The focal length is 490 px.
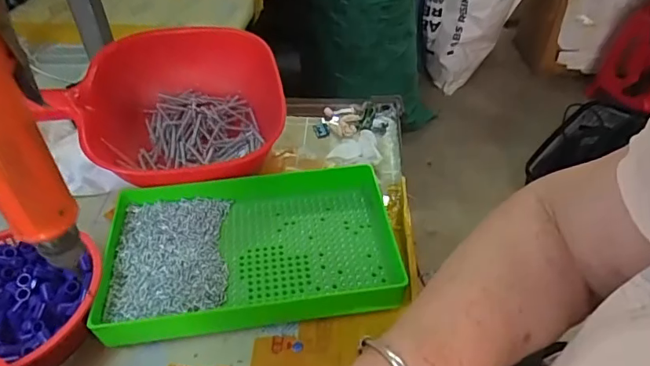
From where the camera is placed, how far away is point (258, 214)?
47.4 cm

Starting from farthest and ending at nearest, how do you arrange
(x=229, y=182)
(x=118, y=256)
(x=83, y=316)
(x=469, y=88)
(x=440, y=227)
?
(x=469, y=88) → (x=440, y=227) → (x=229, y=182) → (x=118, y=256) → (x=83, y=316)

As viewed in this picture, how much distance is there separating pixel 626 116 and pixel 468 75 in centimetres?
56.9

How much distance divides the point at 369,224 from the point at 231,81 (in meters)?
0.25

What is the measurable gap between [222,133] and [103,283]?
215mm

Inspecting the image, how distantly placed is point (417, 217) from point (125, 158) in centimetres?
102.2

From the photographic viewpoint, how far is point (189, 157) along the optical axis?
531 millimetres

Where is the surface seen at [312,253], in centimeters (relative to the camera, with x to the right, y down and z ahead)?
(-1.1, 6.3, 43.6)

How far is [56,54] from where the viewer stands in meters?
0.79

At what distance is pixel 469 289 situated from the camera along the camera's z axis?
0.30m

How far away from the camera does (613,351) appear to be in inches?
8.69

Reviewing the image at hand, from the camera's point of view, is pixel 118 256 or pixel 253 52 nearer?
pixel 118 256

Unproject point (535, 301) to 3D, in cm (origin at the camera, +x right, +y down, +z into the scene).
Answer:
(13.1, 7.4, 30.5)

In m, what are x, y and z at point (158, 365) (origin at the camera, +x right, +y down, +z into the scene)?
(-0.129, 0.141, 0.377)

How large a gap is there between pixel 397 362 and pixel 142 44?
45.4cm

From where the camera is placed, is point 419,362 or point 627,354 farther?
point 419,362

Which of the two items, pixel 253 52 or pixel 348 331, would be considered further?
pixel 253 52

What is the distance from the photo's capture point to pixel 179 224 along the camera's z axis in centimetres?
44.9

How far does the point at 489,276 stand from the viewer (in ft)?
1.02

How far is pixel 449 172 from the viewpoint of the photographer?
1595 mm

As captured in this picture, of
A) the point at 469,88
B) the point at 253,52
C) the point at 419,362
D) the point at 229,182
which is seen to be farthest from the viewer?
the point at 469,88

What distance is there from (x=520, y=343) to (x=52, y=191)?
0.28 meters

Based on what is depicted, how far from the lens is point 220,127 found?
0.55 meters
